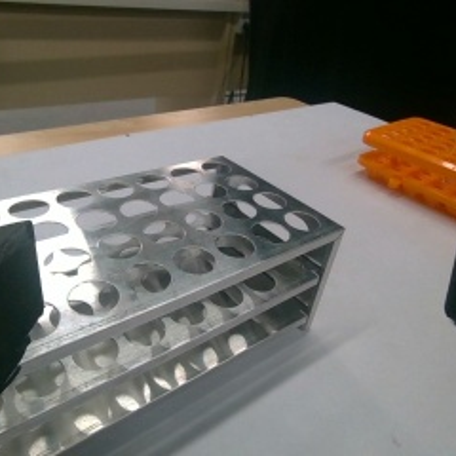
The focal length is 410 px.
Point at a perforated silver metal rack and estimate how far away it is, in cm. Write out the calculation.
Pixel: (187, 253)
Endpoints: (50, 192), (99, 428)
Span in the image = √((99 - 50)² + (428 - 192)²) = 241 px
Actual span ≈ 11.2 cm
Depth = focal length × actual span / span in the image = 410 × 11.2 / 241 = 19.1 cm
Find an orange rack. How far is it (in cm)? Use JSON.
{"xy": [424, 164], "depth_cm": 38.9}
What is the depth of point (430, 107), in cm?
113.2
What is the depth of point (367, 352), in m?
0.24
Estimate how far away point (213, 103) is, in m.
1.95
